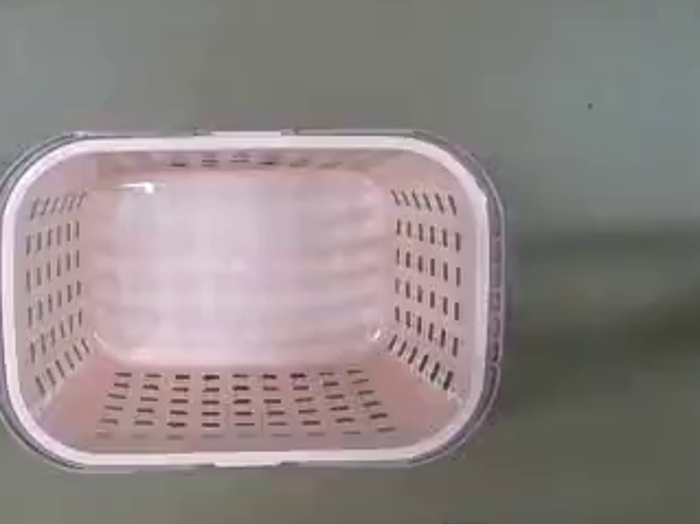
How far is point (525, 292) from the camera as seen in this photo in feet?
2.306

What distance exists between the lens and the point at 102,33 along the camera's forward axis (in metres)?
0.625

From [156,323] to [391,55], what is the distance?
0.275m

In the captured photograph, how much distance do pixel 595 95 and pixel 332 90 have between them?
8.15 inches

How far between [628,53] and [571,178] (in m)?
0.106

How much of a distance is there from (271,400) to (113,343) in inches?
5.51

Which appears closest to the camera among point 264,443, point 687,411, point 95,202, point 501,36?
point 264,443

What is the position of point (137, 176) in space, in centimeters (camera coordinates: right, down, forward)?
(-16.2, -6.5, 63.3)

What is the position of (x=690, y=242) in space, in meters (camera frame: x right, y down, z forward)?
(0.270, -0.016, 0.720)

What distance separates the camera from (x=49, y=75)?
2.042 feet

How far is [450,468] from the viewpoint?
71.0cm

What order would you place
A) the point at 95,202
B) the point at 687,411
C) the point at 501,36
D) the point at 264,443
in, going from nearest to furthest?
the point at 264,443 → the point at 95,202 → the point at 501,36 → the point at 687,411

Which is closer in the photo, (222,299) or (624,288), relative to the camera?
(222,299)

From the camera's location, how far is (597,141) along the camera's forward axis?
698 millimetres

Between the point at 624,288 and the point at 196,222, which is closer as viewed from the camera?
the point at 196,222

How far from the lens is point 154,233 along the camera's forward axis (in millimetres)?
644

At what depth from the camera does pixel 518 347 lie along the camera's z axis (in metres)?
0.707

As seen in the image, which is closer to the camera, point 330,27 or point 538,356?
point 330,27

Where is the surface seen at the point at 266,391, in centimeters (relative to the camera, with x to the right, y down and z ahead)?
(-6.2, 9.5, 62.2)

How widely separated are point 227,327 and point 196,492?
0.138 meters

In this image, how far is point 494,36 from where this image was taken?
26.55 inches

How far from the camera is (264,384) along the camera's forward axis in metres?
0.631

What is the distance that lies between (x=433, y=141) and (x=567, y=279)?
0.255m
